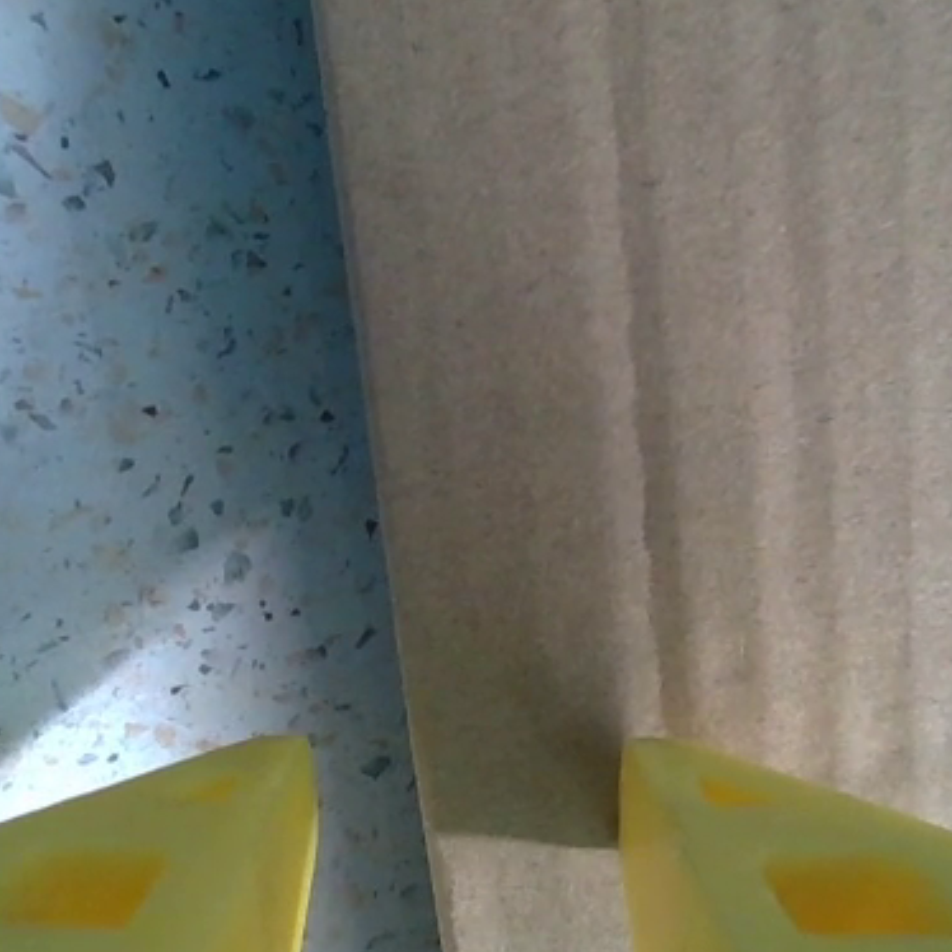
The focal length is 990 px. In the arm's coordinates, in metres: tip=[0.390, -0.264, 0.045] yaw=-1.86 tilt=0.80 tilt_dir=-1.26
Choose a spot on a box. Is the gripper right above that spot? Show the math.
Box: pixel (859, 273)
Where the gripper would land: (405, 758)
Error right in the picture ≈ 0.038 m
Error up in the picture ≈ 0.049 m
Picture right, in the arm's axes = (cos(yaw), sin(yaw)) = (cos(-1.86), sin(-1.86)) = (-0.285, -0.958)
Picture up, in the arm's axes = (-sin(yaw), cos(yaw)) = (0.958, -0.285)
Move = error right × picture right + error up × picture up = 0.038 × (-0.285, -0.958) + 0.049 × (0.958, -0.285) = (0.036, -0.050) m
Target = tip + move = (0.390, -0.264) + (0.036, -0.050) = (0.426, -0.314) m
Distance to move = √(0.036² + (-0.050)²) = 0.062 m
Lined up (within 0.02 m)? 0.062 ≥ 0.02, so no
